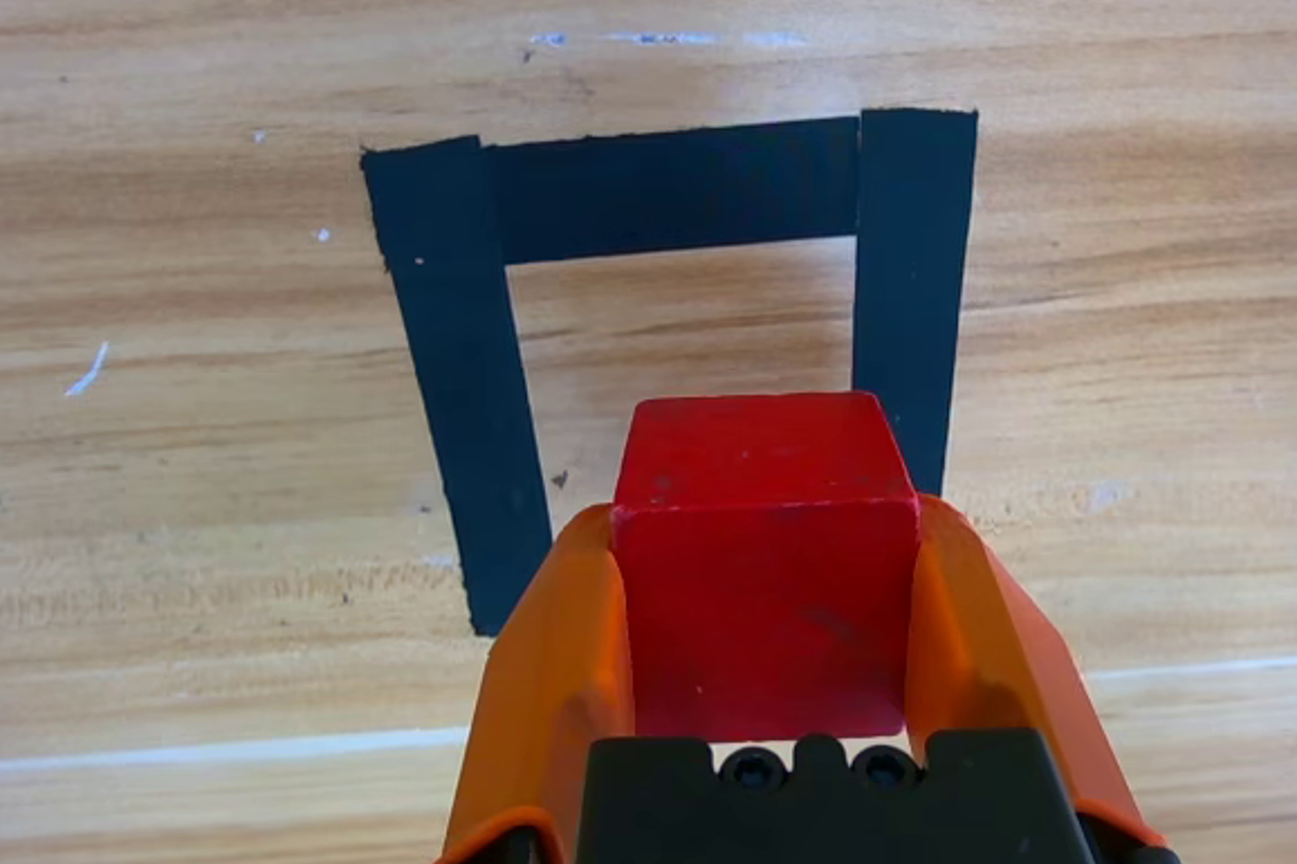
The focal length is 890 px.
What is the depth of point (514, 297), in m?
0.158
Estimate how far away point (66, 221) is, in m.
0.147
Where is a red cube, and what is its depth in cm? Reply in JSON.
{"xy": [764, 510], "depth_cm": 11.3}
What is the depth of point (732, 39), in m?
0.138
